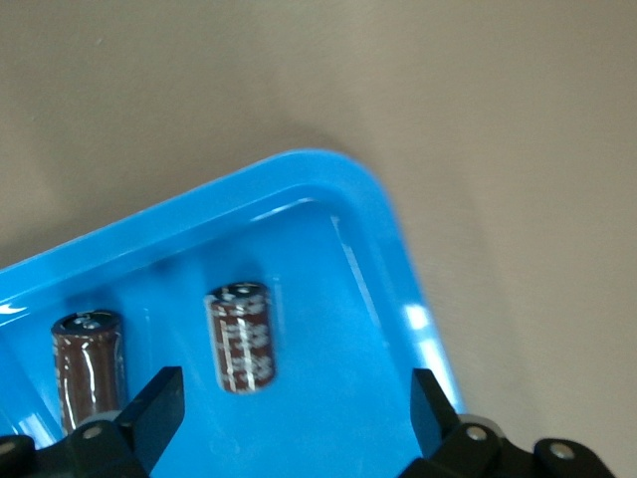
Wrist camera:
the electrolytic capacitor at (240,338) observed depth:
173 mm.
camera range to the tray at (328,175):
153 mm.
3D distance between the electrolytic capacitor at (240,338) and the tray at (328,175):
82 mm.
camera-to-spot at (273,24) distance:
172 mm.
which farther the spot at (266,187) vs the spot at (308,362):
The spot at (308,362).
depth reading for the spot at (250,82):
178 mm.
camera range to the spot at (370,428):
215 mm.
